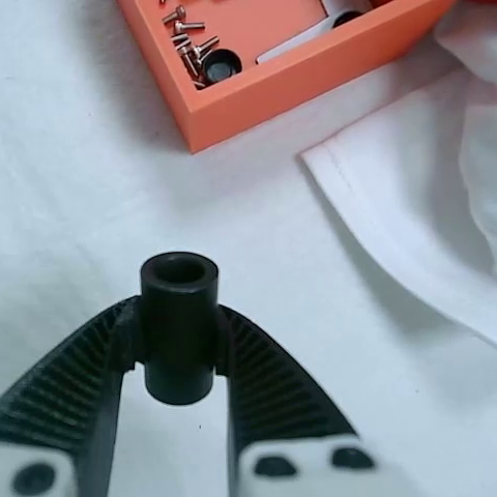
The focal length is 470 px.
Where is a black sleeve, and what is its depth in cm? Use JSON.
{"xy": [180, 317], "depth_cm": 11.8}
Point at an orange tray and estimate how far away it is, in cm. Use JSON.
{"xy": [267, 93], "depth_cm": 16.1}
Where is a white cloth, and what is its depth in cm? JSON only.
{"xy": [433, 217], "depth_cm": 18.8}
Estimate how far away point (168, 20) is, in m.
0.190
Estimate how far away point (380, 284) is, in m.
0.189
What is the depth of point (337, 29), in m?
0.145
